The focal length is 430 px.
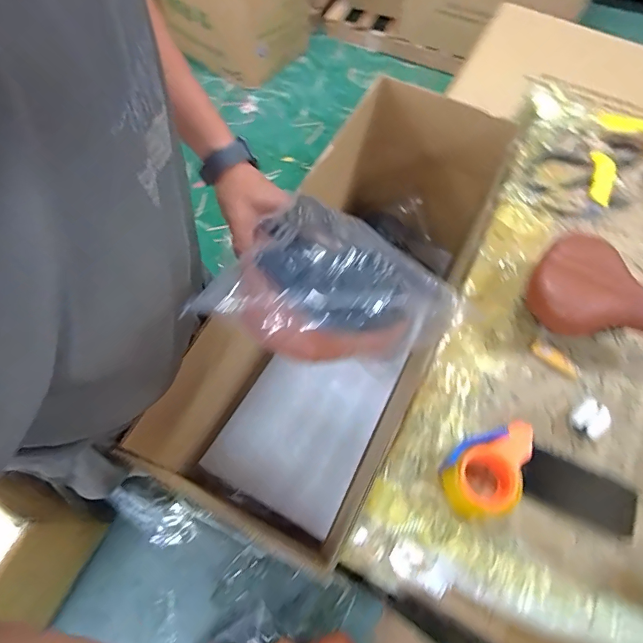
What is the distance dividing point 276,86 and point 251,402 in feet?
5.82

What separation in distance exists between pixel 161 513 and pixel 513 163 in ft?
2.97

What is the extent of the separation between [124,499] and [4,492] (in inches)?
8.16

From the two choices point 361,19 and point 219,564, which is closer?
point 219,564

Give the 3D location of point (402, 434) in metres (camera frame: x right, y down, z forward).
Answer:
(0.124, 0.174, 0.661)

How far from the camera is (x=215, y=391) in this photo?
28.93 inches

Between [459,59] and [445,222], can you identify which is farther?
[459,59]

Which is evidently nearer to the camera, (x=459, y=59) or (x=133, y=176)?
(x=133, y=176)

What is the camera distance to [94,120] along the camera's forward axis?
234 millimetres

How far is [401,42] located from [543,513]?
2.27 metres

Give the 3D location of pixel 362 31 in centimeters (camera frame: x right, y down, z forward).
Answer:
(21.4, -149.4, 220.8)

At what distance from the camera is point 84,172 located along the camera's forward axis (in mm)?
234

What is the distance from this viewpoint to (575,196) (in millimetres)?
868

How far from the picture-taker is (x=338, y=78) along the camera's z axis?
83.65 inches

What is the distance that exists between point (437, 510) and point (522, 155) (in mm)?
711

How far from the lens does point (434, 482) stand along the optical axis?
627 mm

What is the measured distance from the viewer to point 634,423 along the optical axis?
67.4 centimetres

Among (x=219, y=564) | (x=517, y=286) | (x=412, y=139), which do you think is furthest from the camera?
(x=412, y=139)

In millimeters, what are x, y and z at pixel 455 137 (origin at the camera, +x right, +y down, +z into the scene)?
(280, -384, 894)

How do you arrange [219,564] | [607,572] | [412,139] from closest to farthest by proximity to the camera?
[607,572], [219,564], [412,139]

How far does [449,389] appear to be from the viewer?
0.69 meters

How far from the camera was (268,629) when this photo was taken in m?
0.59

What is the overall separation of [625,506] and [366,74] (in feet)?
7.02
